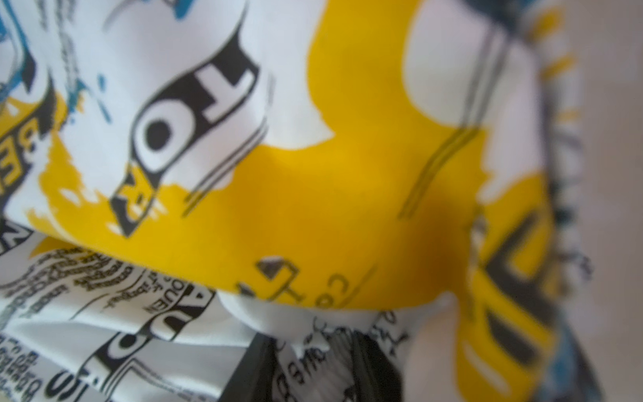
Give the depth of pixel (34,19) relative to the camera. Round it. It's roughly 3 inches from the lens.
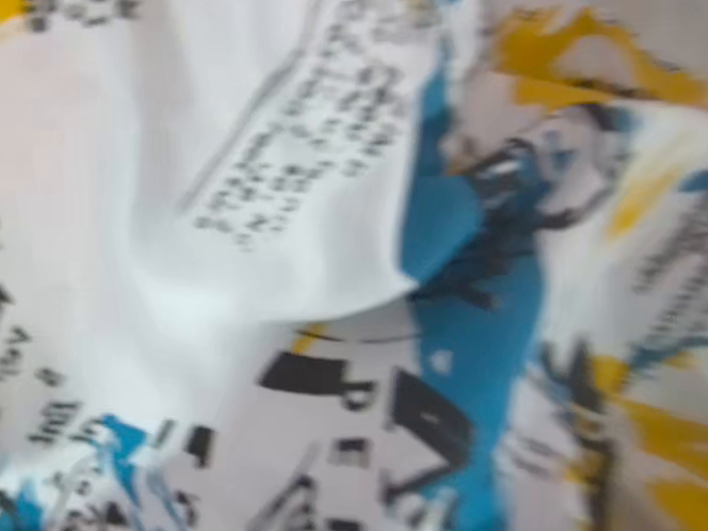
Give the depth of pixel (390,195) relative to the camera. Round it. It's roughly 5 inches from the lens.
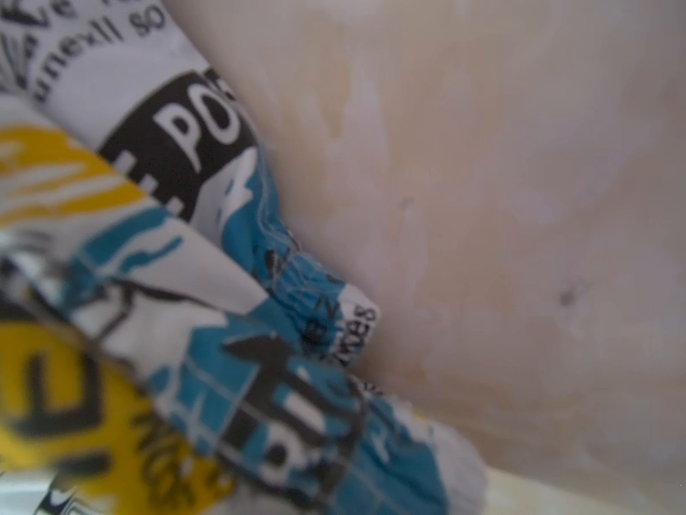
Give the depth of pixel (344,42) relative to the camera. Round it. It's roughly 2 inches from the lens.
